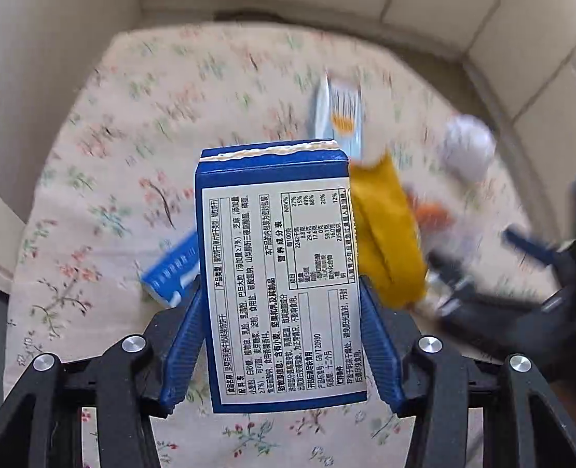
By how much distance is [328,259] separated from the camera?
0.356ft

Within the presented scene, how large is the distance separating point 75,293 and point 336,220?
0.226 meters

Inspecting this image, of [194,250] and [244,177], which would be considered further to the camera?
[194,250]

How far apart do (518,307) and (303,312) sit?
125 millimetres

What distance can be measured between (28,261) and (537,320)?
1.213 feet

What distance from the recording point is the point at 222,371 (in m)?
0.105

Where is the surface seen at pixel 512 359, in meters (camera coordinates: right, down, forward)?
(0.063, 0.037, 0.069)

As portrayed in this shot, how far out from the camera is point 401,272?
0.834 ft

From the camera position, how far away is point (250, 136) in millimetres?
316

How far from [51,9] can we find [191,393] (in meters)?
0.591

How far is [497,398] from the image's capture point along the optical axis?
0.064m

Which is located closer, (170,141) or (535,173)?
(170,141)

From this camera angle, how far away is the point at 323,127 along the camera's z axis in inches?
11.80

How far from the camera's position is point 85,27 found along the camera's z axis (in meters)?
0.464

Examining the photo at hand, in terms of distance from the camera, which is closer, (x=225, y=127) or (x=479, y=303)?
(x=479, y=303)

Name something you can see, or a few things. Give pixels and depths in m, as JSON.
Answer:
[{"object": "floral desk", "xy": [118, 155], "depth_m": 0.276}]

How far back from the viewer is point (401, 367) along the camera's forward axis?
7.3 centimetres

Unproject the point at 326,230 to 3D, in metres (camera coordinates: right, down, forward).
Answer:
(0.013, -0.001, 0.109)
